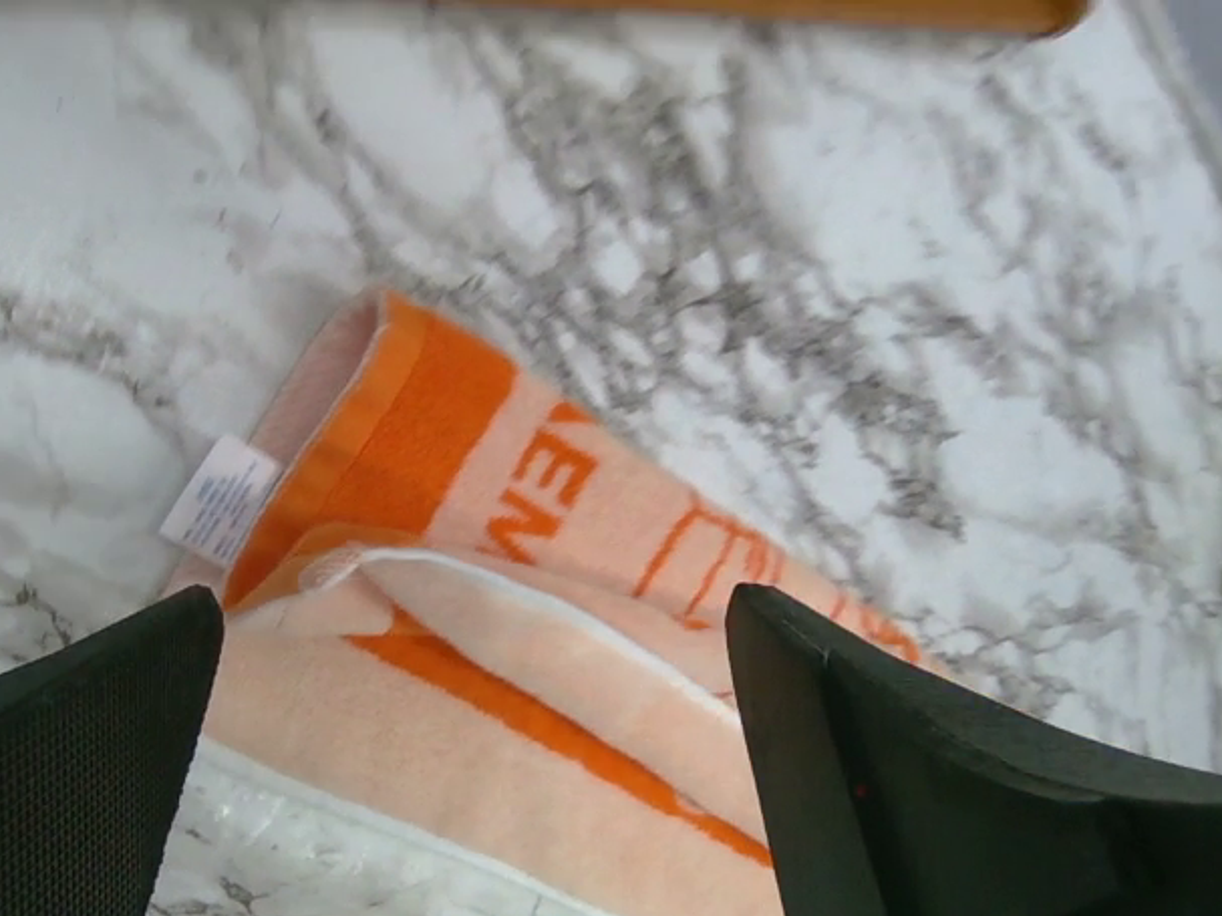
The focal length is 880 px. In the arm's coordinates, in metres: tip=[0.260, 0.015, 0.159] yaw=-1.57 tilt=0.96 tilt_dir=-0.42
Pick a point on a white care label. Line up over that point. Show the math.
White care label: pixel (214, 514)
Where the gripper would land: (303, 553)
Gap right in the image ~ -0.013 m
Gap up in the image ~ 0.009 m
Image right, in the arm's axes = (cos(yaw), sin(yaw)) = (cos(-1.57), sin(-1.57)) = (0.001, -1.000)
Image up, in the arm's axes = (-sin(yaw), cos(yaw)) = (1.000, 0.001)
Move = gap right * image right + gap up * image up = -0.013 * (0.001, -1.000) + 0.009 * (1.000, 0.001) = (0.009, 0.013) m
Target = tip + move = (0.260, 0.015) + (0.009, 0.013) = (0.269, 0.028) m
Length of the move = sqrt(0.009**2 + 0.013**2) = 0.016 m
Already lined up (within 0.02 m)? 0.016 < 0.02, so yes
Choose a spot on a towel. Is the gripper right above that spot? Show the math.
Towel: pixel (474, 675)
Where the gripper would land: (303, 553)
Gap right in the image ~ 0.074 m
Gap up in the image ~ -0.051 m
Image right, in the arm's axes = (cos(yaw), sin(yaw)) = (cos(-1.57), sin(-1.57)) = (0.001, -1.000)
Image up, in the arm's axes = (-sin(yaw), cos(yaw)) = (1.000, 0.001)
Move = gap right * image right + gap up * image up = 0.074 * (0.001, -1.000) + (-0.051) * (1.000, 0.001) = (-0.051, -0.074) m
Target = tip + move = (0.260, 0.015) + (-0.051, -0.074) = (0.209, -0.059) m
Length of the move = sqrt((-0.051)**2 + (-0.074)**2) = 0.090 m
Lined up (within 0.02 m)? 0.090 >= 0.02, so no
